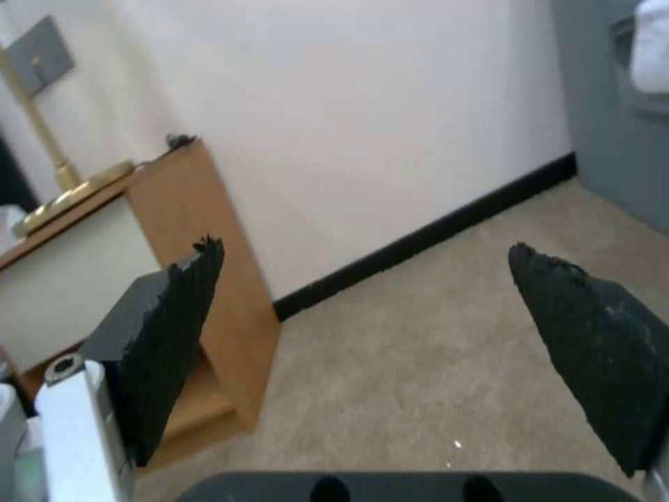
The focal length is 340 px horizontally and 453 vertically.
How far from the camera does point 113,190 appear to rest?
1.795 ft

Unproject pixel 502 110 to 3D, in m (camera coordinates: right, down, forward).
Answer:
(0.400, -0.254, 0.802)

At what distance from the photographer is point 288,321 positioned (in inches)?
38.53

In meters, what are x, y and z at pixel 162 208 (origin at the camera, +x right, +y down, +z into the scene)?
(-0.317, -0.061, 0.623)

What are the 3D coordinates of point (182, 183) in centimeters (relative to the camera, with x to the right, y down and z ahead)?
(-31.9, -10.9, 71.0)

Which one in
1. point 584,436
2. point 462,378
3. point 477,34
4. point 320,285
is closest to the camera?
point 584,436

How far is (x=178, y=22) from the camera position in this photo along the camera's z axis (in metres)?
0.79

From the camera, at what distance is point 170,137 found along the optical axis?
0.87 metres

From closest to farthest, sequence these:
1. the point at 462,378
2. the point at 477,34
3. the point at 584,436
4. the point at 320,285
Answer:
the point at 584,436 < the point at 462,378 < the point at 477,34 < the point at 320,285

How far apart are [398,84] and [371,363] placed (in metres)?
0.49

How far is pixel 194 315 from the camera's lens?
0.323 feet

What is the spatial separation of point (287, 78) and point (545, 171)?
656 millimetres

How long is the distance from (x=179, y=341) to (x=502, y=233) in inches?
32.94

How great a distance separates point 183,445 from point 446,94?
0.84 m

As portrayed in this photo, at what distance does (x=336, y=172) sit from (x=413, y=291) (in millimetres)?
294

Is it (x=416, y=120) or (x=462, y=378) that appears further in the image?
(x=416, y=120)

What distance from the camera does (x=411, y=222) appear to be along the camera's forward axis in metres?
0.90

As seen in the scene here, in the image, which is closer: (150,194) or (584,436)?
(584,436)

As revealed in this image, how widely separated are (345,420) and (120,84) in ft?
2.64

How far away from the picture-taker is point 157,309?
0.268 ft

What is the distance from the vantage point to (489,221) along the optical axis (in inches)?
33.86

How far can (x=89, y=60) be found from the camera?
82.4 cm

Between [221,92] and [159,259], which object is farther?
[221,92]
